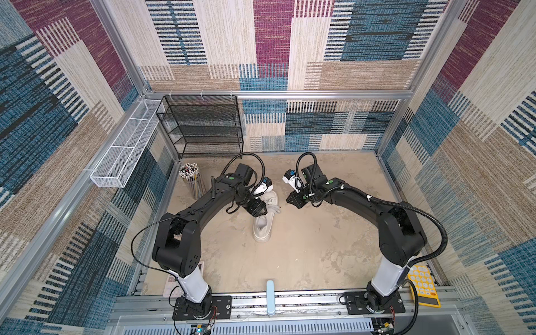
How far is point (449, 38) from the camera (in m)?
0.771
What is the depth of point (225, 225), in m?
0.954
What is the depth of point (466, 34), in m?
0.706
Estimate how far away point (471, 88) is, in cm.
68.5
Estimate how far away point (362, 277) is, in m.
0.811
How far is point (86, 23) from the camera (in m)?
0.663
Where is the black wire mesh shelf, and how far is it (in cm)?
(196, 124), 110.5 cm
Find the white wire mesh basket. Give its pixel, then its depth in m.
(117, 164), 0.729 m
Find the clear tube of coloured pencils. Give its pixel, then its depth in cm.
(190, 172), 90.5 cm
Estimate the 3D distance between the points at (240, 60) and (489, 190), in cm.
95.8
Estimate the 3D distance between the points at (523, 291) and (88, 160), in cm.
130.2
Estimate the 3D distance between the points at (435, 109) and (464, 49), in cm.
20.5
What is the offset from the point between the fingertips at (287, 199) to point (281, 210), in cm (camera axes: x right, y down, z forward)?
-2.2, 6.1, 7.7
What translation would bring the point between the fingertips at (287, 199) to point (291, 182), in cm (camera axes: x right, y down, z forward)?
0.9, -7.8, -7.4
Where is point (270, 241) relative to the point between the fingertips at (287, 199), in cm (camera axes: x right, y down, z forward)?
-7.5, 17.6, -0.4
